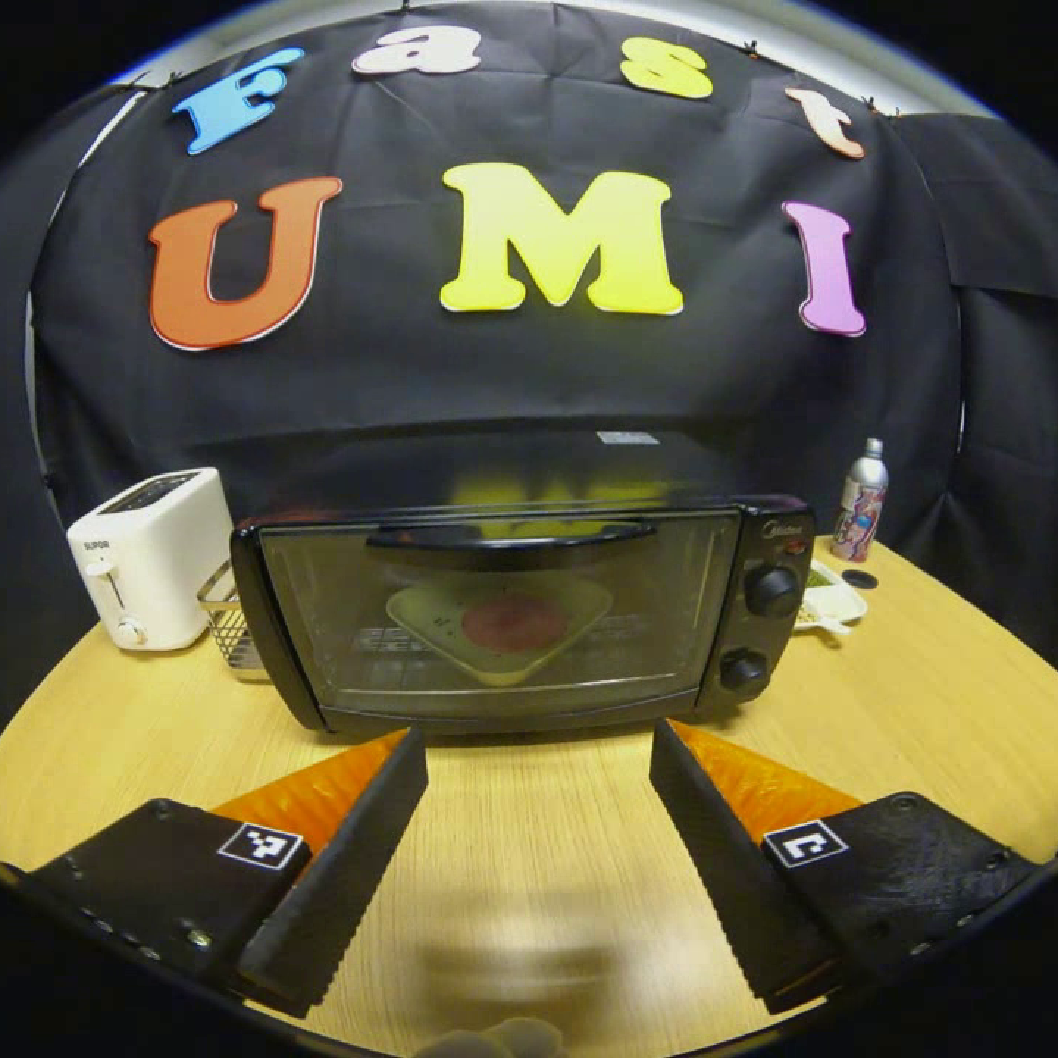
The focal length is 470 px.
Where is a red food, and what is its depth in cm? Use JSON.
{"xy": [512, 626], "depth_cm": 24.6}
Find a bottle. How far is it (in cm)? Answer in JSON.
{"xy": [864, 490], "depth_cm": 48.4}
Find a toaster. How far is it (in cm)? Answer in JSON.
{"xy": [146, 541], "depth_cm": 30.1}
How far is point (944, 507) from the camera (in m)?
0.708
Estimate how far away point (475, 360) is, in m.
0.542
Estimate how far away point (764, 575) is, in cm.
23.9
